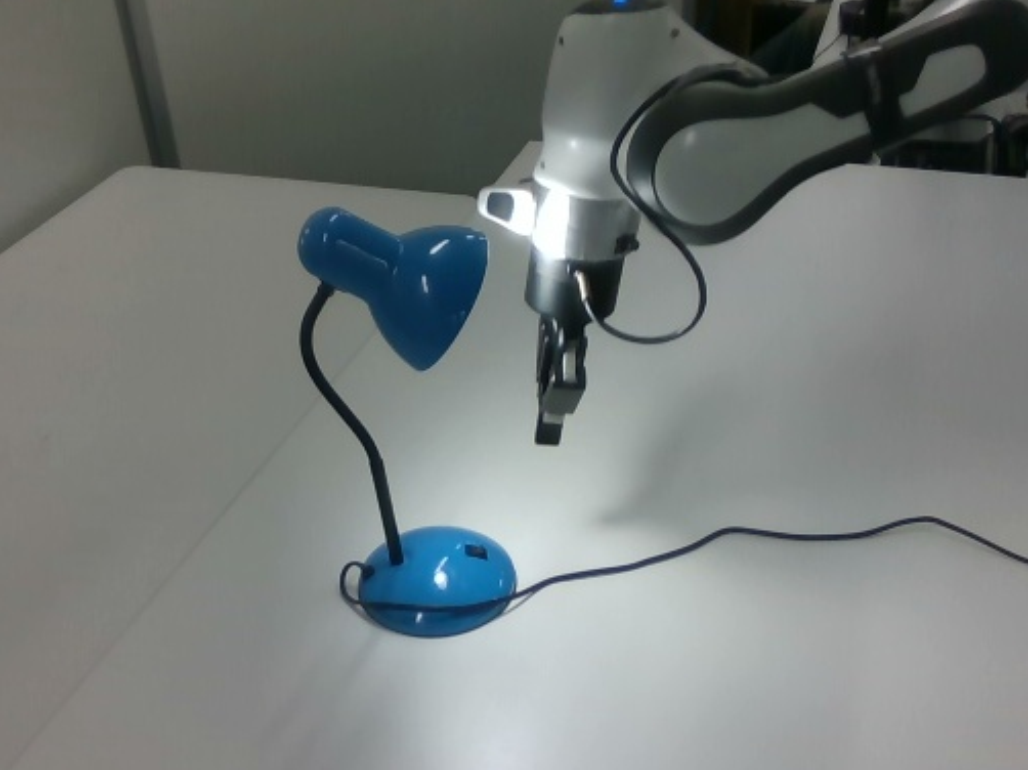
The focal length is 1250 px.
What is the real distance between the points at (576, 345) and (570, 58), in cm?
21.9
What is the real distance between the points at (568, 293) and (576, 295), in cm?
0.7
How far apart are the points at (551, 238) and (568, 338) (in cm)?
8.4
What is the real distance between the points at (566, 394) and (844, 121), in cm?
30.9
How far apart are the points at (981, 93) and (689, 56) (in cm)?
20.2
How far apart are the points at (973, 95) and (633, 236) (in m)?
0.266
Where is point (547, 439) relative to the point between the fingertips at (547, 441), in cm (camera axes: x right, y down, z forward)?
-0.1, -0.1, -1.7
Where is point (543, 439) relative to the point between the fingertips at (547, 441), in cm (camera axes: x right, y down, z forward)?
-0.5, -0.1, -1.7
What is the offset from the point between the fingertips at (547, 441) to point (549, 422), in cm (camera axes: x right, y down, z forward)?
0.0, -1.5, -2.5
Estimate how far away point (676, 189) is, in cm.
81.0
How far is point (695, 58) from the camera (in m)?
0.879
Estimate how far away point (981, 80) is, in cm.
76.6
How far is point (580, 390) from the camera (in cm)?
98.4
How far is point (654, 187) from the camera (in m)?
0.819
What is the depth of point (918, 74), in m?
0.767
